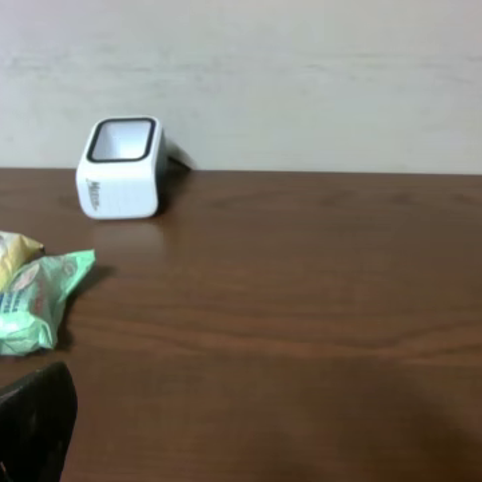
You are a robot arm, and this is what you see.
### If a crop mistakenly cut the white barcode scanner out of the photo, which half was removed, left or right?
Left.

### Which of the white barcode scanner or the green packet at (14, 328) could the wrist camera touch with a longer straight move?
The white barcode scanner.

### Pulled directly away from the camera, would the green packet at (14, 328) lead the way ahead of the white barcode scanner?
No.

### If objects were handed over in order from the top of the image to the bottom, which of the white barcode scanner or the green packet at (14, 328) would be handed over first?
The white barcode scanner.

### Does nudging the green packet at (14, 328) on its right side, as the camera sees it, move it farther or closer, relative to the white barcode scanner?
Farther.

